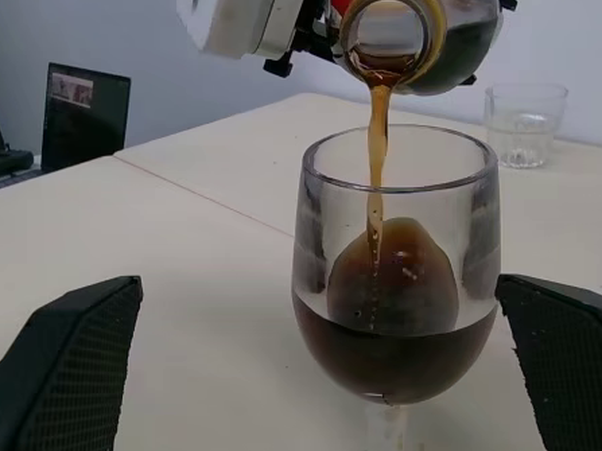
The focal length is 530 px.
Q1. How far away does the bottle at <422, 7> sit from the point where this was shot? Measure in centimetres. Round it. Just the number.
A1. 15

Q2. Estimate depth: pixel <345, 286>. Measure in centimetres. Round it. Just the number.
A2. 17

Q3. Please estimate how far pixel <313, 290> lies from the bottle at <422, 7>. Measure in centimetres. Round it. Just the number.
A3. 9

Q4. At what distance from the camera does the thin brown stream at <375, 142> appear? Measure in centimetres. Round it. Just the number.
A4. 18

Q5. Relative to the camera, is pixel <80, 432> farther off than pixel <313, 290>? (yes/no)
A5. No.

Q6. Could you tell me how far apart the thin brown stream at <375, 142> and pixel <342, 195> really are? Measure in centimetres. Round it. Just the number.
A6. 3

